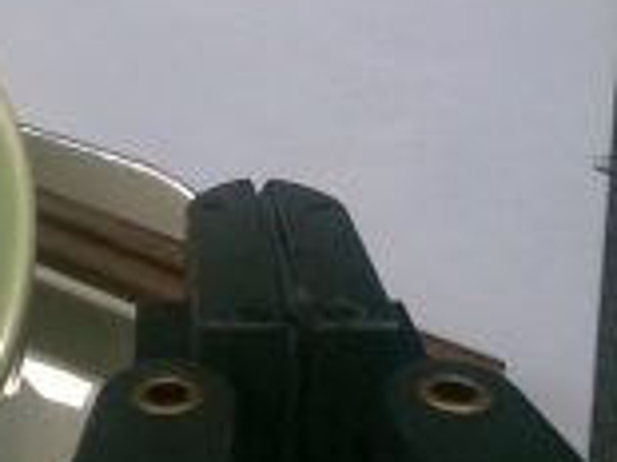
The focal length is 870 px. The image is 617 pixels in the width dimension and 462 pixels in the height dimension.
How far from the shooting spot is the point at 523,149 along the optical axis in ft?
0.704

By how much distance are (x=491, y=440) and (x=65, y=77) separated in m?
0.167

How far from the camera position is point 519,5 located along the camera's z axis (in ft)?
0.803

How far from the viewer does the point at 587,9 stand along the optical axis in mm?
247

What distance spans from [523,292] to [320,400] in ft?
0.393

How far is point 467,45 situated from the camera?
0.233 meters

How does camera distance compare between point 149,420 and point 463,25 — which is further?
point 463,25

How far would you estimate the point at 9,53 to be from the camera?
0.690 feet

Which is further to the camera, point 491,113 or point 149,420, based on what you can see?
point 491,113

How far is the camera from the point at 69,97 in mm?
205

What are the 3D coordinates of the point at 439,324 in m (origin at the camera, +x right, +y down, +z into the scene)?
(0.026, 0.019, 0.184)

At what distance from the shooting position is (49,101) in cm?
20.3

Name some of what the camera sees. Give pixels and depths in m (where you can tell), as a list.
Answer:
- small plate (69, 320): 0.169 m
- brown chopsticks (101, 248)

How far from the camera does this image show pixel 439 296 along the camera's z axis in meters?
0.187

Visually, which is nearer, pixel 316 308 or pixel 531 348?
pixel 316 308

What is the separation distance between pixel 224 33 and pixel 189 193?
0.230 ft

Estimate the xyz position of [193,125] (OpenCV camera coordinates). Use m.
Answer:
(-0.028, -0.025, 0.205)
